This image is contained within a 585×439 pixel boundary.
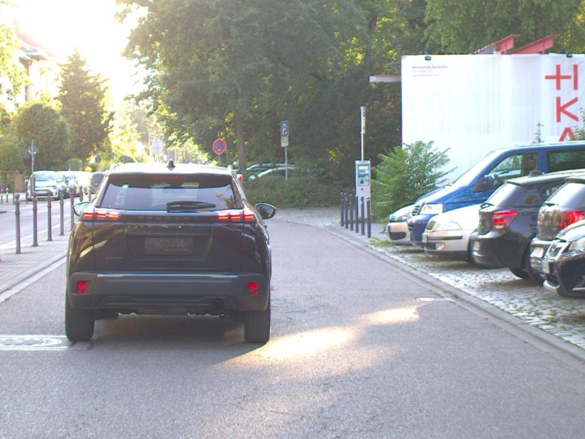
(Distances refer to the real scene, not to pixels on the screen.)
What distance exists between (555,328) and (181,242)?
179 inches

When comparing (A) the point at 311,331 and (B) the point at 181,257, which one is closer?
(B) the point at 181,257

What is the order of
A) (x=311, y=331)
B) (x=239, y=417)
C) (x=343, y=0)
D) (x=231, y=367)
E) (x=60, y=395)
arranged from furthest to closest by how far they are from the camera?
(x=343, y=0) → (x=311, y=331) → (x=231, y=367) → (x=60, y=395) → (x=239, y=417)

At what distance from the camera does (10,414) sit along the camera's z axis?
36.9 feet

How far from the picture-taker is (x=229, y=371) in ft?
47.1

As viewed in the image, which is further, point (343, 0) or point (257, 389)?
point (343, 0)

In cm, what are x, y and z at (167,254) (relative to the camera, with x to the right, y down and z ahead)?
(-101, 28, 1456)

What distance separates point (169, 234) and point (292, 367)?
4.98 ft

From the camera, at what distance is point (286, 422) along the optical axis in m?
11.1

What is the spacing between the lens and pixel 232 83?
6858 centimetres

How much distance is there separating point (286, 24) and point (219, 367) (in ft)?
199

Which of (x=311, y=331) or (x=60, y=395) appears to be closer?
(x=60, y=395)

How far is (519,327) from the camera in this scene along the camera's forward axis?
17911mm

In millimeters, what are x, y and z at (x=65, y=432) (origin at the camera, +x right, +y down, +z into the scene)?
(-1324, 1237, 10506)

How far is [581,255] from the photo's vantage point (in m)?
17.4

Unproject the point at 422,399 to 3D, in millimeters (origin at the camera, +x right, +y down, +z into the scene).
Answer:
(874, 1199, 12167)

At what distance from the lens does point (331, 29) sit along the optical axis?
224 ft

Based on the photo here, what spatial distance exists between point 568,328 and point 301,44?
51052mm

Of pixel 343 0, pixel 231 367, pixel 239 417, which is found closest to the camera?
pixel 239 417

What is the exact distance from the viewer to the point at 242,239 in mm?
14501

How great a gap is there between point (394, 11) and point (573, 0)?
99.5 feet

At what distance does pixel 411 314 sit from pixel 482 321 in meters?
1.05

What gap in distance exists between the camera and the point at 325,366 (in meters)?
14.1
